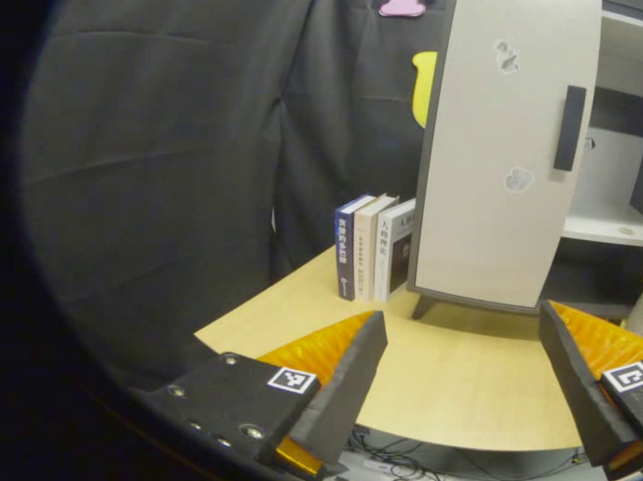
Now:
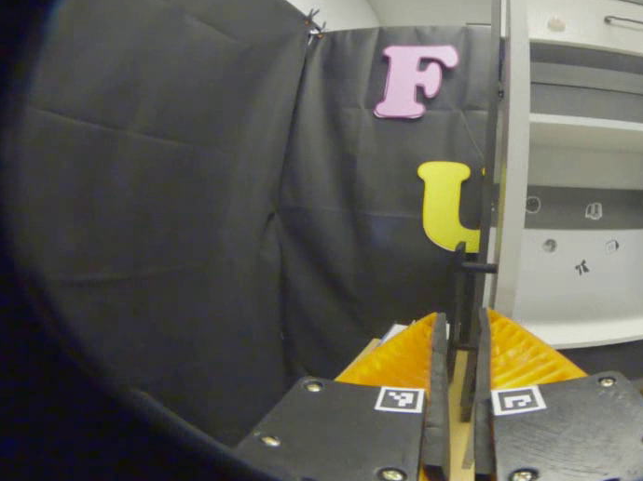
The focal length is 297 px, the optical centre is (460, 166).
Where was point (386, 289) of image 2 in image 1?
[373, 165]
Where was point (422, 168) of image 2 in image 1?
[417, 57]
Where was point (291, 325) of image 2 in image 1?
[285, 204]
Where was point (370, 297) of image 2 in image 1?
[359, 172]
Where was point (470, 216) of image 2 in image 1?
hidden
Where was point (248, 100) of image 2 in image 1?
[266, 4]
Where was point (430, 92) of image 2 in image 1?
out of view
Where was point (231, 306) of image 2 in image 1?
[234, 185]
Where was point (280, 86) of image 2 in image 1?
out of view
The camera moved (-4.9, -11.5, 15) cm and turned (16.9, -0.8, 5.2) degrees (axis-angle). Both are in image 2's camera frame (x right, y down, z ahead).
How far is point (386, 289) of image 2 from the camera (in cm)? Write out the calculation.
Match in image 1: (373, 165)
Lens distortion: too large to triangulate
Depth ≈ 83.9 cm
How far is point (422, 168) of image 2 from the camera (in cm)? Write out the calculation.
Match in image 1: (417, 57)
Lens distortion: too large to triangulate
Depth ≈ 89.1 cm
